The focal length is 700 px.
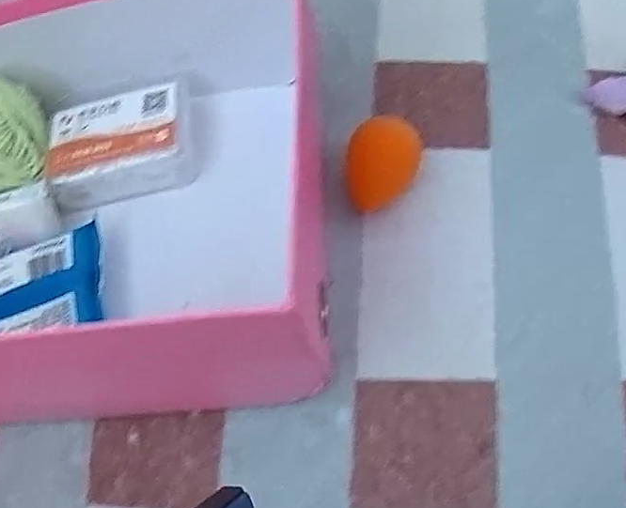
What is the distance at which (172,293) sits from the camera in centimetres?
37.3

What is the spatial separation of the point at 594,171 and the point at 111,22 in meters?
0.287

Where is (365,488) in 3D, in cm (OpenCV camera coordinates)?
(2.3, 10.9, 31.4)

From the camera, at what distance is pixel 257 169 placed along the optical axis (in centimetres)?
40.1

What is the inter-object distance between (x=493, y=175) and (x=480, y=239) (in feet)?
0.141

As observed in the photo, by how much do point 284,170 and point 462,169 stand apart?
10.0cm

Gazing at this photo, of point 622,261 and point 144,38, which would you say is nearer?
point 622,261

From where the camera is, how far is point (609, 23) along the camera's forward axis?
0.418 m

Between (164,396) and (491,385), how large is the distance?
156 mm

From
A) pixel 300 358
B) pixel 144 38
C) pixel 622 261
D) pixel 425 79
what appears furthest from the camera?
pixel 425 79

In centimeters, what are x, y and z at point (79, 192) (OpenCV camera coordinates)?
(-13.6, -3.7, 39.1)

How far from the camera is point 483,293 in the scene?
1.151 feet

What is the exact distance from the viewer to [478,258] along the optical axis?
36.0 cm

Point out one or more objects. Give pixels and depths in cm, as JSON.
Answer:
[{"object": "orange egg-shaped toy", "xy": [382, 162], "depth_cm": 35.8}, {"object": "pink box", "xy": [73, 371], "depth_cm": 28.4}, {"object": "checked rug", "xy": [552, 356], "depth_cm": 33.0}]

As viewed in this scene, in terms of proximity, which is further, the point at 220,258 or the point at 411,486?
the point at 220,258

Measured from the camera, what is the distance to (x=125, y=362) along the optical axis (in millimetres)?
279

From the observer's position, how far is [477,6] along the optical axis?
43.9cm

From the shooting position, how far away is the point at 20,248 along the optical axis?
0.377m
